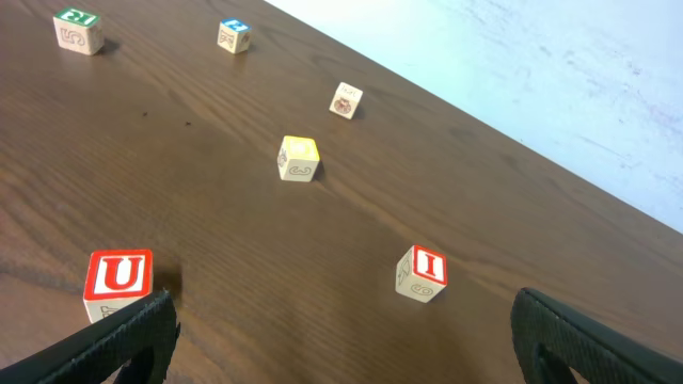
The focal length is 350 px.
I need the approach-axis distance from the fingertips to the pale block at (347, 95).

~35.9 centimeters

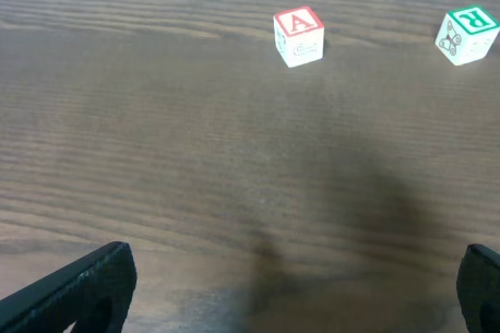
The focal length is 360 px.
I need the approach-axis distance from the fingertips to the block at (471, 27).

~19.4 centimeters

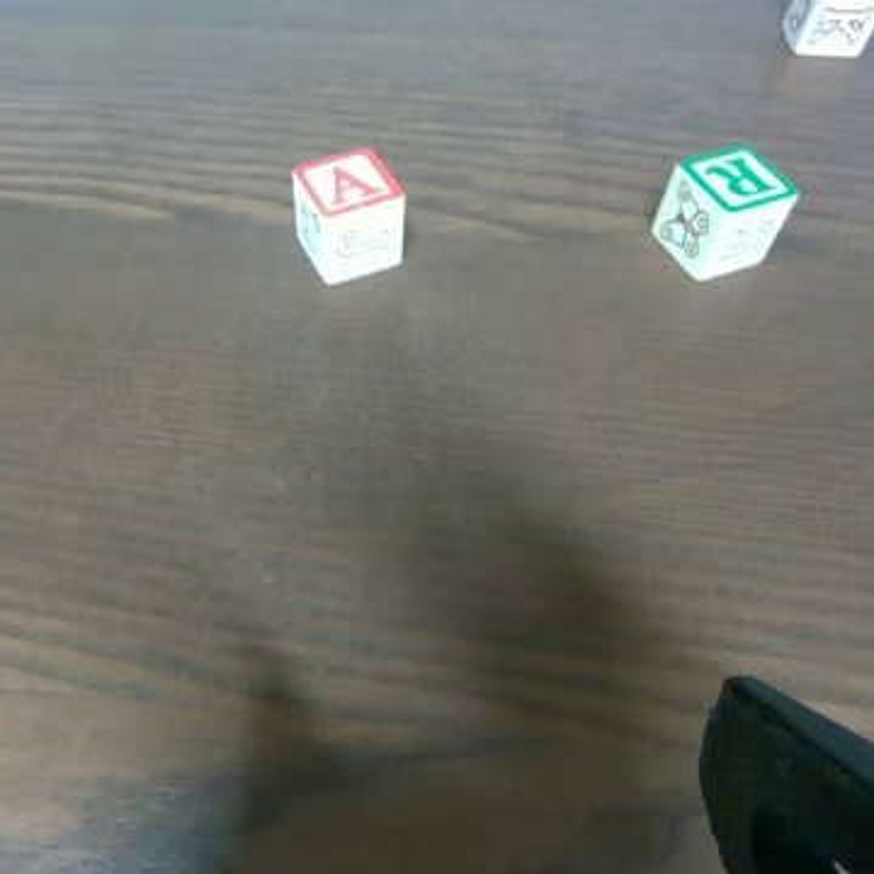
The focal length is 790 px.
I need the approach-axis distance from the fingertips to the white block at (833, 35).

~32.3 centimeters

